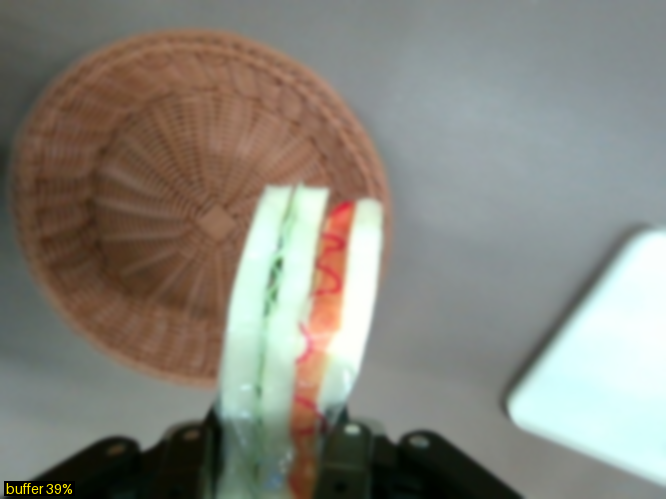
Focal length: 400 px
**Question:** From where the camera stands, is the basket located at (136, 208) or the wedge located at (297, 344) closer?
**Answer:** the wedge

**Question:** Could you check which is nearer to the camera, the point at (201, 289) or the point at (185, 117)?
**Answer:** the point at (185, 117)

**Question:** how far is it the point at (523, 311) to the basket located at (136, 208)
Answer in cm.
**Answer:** approximately 39.2 centimetres

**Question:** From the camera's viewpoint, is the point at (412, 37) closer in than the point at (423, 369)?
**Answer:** yes

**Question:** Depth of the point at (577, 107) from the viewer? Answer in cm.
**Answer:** approximately 35.6 centimetres

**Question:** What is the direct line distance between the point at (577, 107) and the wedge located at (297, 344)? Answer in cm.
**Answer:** approximately 35.9 centimetres

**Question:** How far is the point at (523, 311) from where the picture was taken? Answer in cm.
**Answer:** approximately 42.6 centimetres

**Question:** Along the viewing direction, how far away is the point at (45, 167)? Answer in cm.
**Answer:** approximately 30.2 centimetres

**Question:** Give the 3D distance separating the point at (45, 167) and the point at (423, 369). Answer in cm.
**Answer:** approximately 39.5 centimetres

